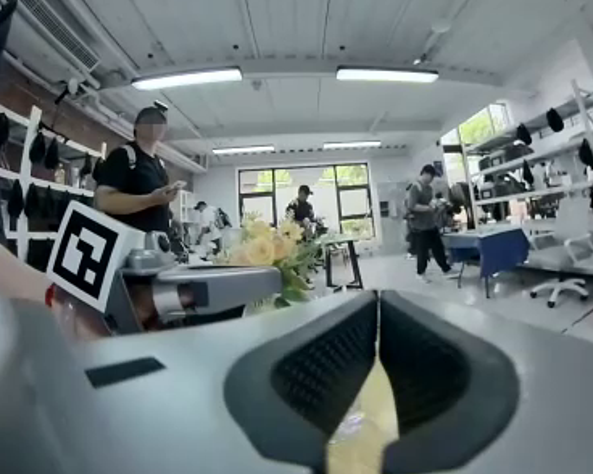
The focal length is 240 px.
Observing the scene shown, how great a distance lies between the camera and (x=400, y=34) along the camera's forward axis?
5.668 feet

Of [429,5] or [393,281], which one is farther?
[393,281]

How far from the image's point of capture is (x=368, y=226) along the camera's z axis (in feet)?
15.41

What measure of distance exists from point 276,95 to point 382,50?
1.68m

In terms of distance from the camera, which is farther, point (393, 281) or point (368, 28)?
point (393, 281)

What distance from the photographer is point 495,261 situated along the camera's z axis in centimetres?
182.3

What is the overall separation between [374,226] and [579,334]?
3.97m

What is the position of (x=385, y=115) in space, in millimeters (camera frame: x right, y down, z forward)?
(1481, -2117, 3662)

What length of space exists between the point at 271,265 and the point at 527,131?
2842 mm

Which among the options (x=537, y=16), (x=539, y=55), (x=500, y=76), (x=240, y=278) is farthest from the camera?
(x=500, y=76)

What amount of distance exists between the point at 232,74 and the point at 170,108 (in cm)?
192.8

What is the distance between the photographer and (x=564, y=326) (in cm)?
103.7

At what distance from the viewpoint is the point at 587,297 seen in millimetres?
1106

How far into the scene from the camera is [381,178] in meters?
4.51

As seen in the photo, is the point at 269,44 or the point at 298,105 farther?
the point at 298,105

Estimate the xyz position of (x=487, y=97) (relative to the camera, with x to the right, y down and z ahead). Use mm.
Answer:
(2844, -2076, 2480)

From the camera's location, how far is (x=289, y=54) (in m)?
2.25

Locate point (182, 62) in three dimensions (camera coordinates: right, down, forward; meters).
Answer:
(-1.473, -1.862, 2.414)

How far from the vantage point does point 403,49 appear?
76.73 inches

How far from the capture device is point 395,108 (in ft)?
11.10

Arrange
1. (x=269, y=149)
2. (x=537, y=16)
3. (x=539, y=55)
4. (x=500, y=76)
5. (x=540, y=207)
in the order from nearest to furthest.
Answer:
(x=537, y=16) < (x=539, y=55) < (x=500, y=76) < (x=540, y=207) < (x=269, y=149)

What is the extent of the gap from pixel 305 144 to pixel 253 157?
111.8 centimetres

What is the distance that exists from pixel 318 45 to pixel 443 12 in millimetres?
1365
